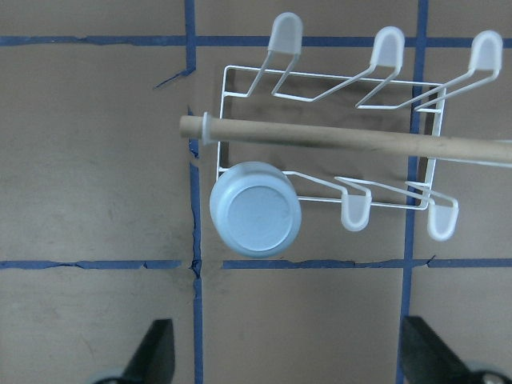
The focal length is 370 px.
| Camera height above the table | 39.8 centimeters |
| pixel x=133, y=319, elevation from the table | 0.0 centimeters |
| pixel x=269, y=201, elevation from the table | 15.9 centimeters |
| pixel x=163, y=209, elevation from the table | 0.0 centimeters |
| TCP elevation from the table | 25.0 centimeters |
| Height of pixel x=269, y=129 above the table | 17.4 centimeters |
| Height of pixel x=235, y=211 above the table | 16.0 centimeters |
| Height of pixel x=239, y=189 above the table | 15.9 centimeters |
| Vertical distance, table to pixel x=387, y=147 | 17.5 centimeters |
